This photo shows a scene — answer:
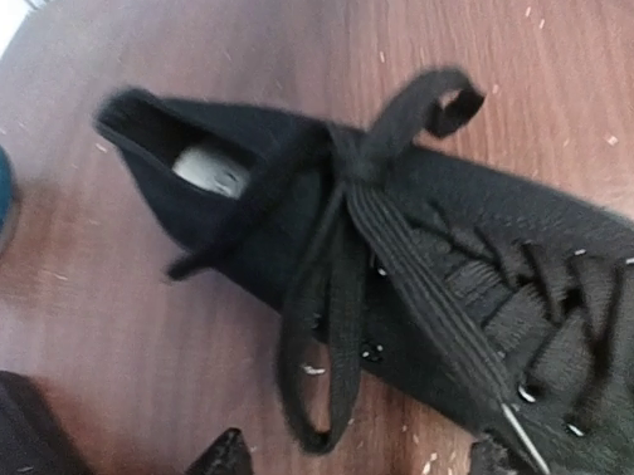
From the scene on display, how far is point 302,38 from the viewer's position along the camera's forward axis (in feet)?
0.733

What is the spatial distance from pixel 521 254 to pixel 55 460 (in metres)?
0.199

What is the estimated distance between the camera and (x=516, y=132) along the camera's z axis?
0.165m

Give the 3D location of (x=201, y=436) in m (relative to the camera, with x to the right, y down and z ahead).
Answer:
(-0.049, 0.083, 0.160)

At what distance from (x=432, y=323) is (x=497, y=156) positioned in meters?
0.094

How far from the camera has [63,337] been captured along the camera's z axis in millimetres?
202

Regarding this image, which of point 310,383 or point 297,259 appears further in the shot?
point 310,383

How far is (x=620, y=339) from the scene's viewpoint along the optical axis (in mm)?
85

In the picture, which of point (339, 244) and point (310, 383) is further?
point (310, 383)

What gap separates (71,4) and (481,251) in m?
0.497

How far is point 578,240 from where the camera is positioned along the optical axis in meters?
0.106

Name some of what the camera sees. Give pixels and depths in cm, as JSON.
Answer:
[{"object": "shoe", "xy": [471, 260], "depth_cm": 10.8}]

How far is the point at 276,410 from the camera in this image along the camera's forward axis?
6.09 inches

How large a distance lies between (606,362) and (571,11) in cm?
19.3

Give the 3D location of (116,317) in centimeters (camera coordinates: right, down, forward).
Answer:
(-10.1, 4.0, 19.4)

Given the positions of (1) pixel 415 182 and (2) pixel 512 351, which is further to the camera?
(1) pixel 415 182

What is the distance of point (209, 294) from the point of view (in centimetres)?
18.2

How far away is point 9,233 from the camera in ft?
0.810
